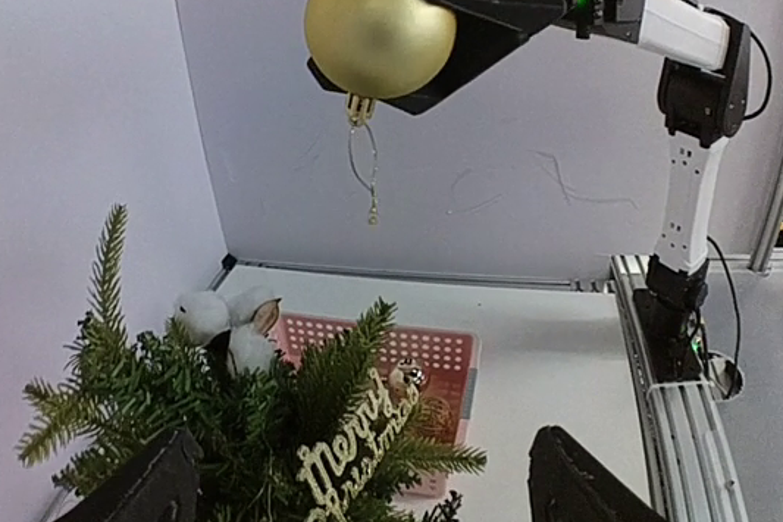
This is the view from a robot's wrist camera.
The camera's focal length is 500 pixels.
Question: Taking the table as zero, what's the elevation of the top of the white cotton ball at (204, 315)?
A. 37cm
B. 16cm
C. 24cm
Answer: A.

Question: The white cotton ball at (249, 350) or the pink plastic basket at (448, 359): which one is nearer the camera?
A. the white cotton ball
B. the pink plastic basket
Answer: A.

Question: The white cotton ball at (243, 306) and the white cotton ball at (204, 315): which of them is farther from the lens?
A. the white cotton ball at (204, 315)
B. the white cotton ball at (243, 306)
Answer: B.

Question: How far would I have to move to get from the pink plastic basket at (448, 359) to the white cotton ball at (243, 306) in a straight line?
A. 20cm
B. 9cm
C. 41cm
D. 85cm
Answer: C.

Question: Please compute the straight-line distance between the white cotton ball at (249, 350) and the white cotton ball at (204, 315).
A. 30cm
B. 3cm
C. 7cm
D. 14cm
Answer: B.

